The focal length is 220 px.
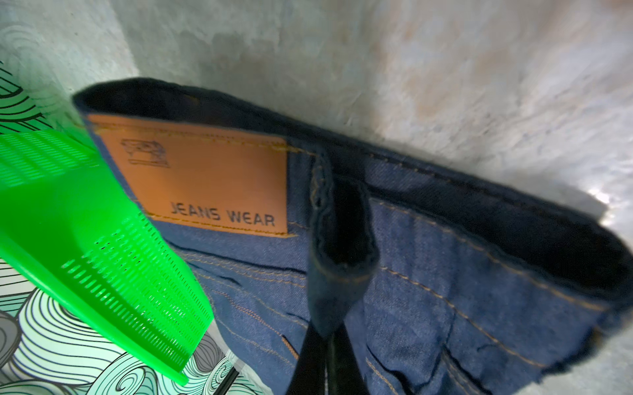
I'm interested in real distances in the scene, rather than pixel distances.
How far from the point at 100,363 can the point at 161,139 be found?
0.680 meters

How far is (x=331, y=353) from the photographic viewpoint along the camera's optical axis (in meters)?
0.070

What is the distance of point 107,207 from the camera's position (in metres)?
0.204

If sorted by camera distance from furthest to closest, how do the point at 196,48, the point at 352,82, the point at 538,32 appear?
the point at 196,48 → the point at 352,82 → the point at 538,32

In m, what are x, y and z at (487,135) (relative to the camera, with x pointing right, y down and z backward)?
(0.045, -0.016, -0.062)

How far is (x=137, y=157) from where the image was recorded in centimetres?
8.8

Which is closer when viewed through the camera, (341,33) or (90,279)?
(341,33)

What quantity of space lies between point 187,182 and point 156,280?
0.796ft

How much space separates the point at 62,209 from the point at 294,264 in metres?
0.208

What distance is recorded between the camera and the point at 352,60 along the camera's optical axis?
0.069m

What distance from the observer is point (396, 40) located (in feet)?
0.200

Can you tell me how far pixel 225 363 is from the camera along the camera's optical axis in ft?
2.830

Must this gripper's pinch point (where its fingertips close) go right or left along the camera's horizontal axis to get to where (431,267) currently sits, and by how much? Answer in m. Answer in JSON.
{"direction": "right", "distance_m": 0.042}

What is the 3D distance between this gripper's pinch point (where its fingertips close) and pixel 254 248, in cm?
5.1

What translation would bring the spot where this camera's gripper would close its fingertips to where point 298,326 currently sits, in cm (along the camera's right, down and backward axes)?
(-1.9, 4.1, -7.1)

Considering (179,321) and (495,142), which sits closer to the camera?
(495,142)

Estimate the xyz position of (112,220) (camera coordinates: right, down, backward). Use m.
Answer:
(-0.199, 0.023, -0.207)

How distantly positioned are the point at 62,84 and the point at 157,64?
168 millimetres

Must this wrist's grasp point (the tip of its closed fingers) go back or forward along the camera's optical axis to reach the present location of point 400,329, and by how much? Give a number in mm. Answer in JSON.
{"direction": "forward", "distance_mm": 21}

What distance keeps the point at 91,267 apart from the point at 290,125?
0.768ft

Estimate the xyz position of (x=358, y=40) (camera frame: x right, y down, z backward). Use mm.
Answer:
(10, -43, -65)

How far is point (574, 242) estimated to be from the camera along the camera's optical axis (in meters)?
0.063

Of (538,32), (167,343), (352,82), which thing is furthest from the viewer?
(167,343)

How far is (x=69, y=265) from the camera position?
7.09 inches

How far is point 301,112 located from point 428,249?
0.070 m

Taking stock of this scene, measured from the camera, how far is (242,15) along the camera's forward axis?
0.079 m

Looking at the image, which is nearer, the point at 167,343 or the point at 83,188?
the point at 83,188
